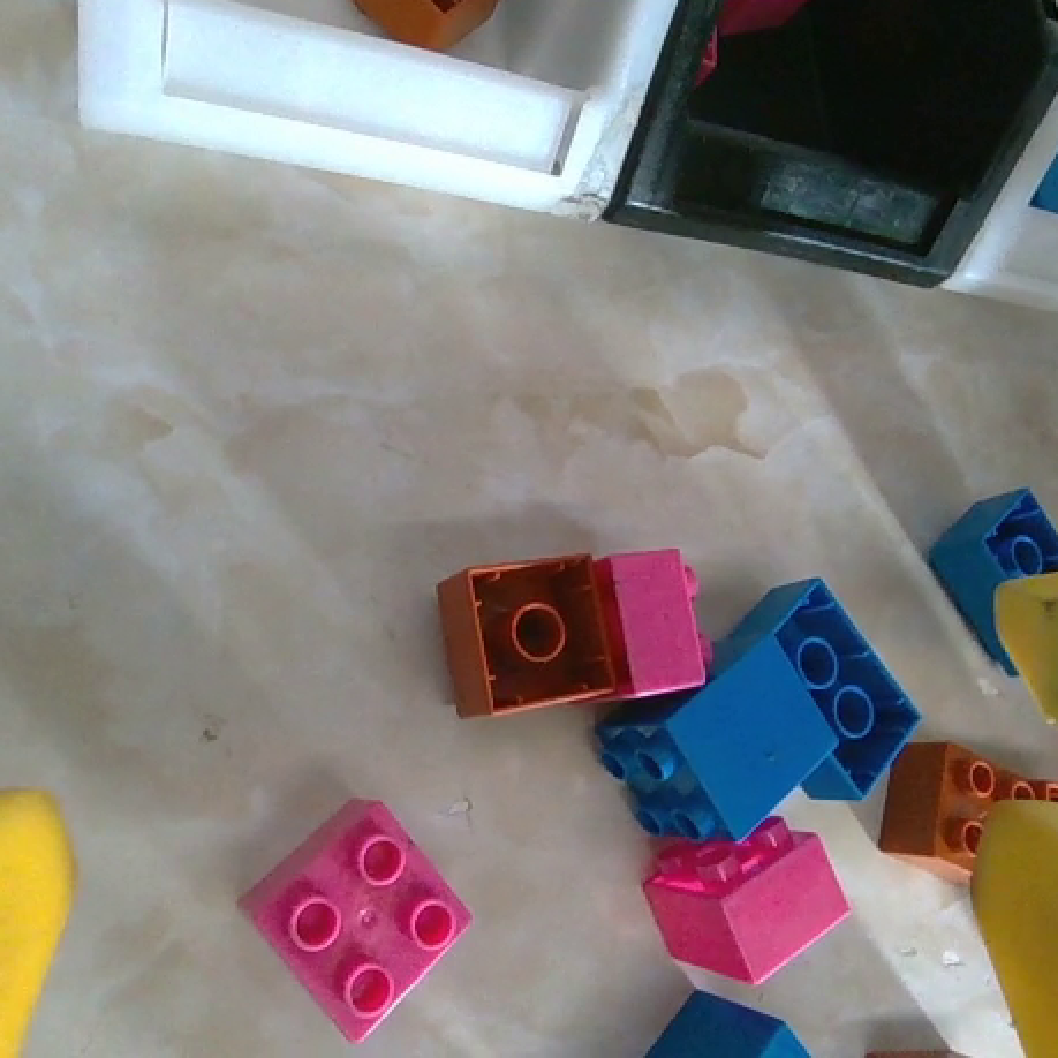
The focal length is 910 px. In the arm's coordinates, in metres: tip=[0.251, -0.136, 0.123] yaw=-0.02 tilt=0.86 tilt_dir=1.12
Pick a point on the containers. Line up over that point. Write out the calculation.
Containers: pixel (369, 114)
Where the gripper would land: (286, 819)
Gap right in the picture ~ -0.003 m
Gap up in the picture ~ 0.149 m
Picture right, in the arm's axes = (cos(yaw), sin(yaw)) = (cos(-0.02), sin(-0.02)) = (1.000, -0.020)
Picture up, in the arm's axes = (-sin(yaw), cos(yaw)) = (0.020, 1.000)
Move = gap right * picture right + gap up * picture up = -0.003 * (1.000, -0.020) + 0.149 * (0.020, 1.000) = (0.000, 0.149) m
Target = tip + move = (0.251, -0.136) + (0.000, 0.149) = (0.251, 0.013) m
Length of the move = sqrt(0.000**2 + 0.149**2) = 0.149 m
Lined up before the move (within 0.02 m)? 0.149 >= 0.02, so no
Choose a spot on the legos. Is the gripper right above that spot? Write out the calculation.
Legos: pixel (750, 736)
Where the gripper would land: (286, 819)
Gap right in the picture ~ 0.095 m
Gap up in the picture ~ 0.018 m
Picture right, in the arm's axes = (cos(yaw), sin(yaw)) = (cos(-0.02), sin(-0.02)) = (1.000, -0.020)
Picture up, in the arm's axes = (-sin(yaw), cos(yaw)) = (0.020, 1.000)
Move = gap right * picture right + gap up * picture up = 0.095 * (1.000, -0.020) + 0.018 * (0.020, 1.000) = (0.095, 0.016) m
Target = tip + move = (0.251, -0.136) + (0.095, 0.016) = (0.346, -0.120) m
Length of the move = sqrt(0.095**2 + 0.016**2) = 0.096 m
Lined up (within 0.02 m)? 0.096 >= 0.02, so no
